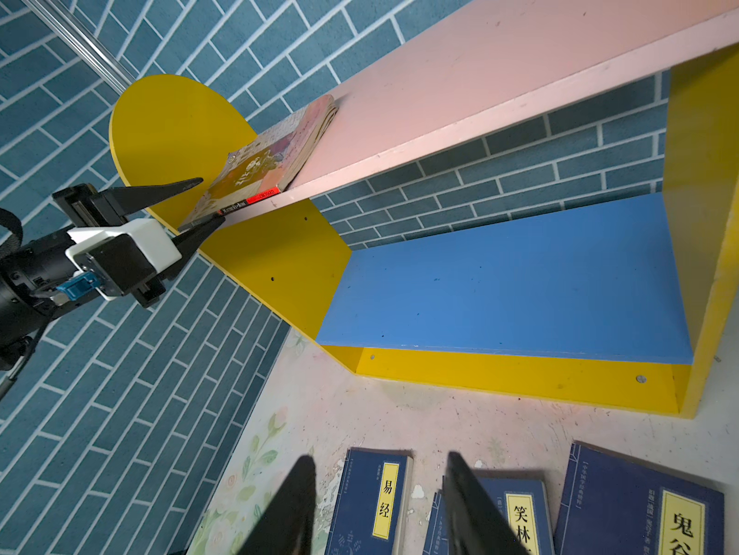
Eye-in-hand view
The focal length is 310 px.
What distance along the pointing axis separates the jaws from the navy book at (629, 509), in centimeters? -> The approach-axis offset between the TCP and the navy book at (629, 509) is 13.9 cm.
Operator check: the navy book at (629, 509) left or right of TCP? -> Measured against the claw, the navy book at (629, 509) lies right.
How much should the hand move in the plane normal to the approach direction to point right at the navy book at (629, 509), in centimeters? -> To center the navy book at (629, 509) on the tool axis, the gripper moves 27.5 cm to the right and 25.9 cm down.
